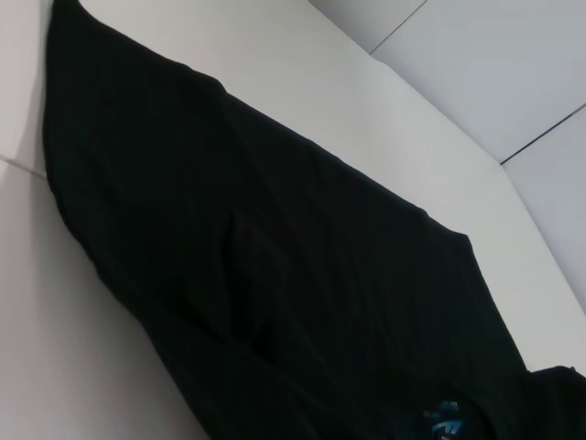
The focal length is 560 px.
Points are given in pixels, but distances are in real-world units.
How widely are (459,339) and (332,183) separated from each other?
0.593 ft

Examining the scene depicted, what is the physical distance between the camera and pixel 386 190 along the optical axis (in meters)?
0.58

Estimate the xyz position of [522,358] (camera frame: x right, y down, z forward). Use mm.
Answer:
(250, 144, 597)

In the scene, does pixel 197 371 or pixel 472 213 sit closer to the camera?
pixel 197 371

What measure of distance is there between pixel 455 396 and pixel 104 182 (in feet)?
1.01

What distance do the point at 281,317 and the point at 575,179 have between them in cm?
85.5

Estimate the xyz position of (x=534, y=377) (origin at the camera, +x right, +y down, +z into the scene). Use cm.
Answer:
(23.9, 14.9, 54.5)

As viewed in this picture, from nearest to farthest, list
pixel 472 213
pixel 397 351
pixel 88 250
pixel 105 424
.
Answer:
pixel 105 424 < pixel 88 250 < pixel 397 351 < pixel 472 213

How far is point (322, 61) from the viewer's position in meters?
0.70

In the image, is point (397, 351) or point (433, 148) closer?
point (397, 351)

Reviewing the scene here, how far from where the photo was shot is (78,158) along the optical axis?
300 millimetres

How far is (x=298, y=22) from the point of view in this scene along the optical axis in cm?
71.7

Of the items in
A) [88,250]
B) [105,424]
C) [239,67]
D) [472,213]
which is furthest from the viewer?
[472,213]

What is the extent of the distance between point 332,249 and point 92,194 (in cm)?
20.1

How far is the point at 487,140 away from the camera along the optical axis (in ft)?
3.52

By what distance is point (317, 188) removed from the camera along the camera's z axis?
47.7 cm

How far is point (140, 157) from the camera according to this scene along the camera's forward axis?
0.34m

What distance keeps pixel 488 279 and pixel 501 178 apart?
437 millimetres

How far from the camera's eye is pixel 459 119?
1.03 meters

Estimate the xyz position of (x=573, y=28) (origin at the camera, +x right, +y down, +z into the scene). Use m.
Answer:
(0.466, -0.316, 0.913)

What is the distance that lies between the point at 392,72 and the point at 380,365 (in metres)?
0.64

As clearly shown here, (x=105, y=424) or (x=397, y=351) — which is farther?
(x=397, y=351)

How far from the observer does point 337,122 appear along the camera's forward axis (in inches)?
24.12
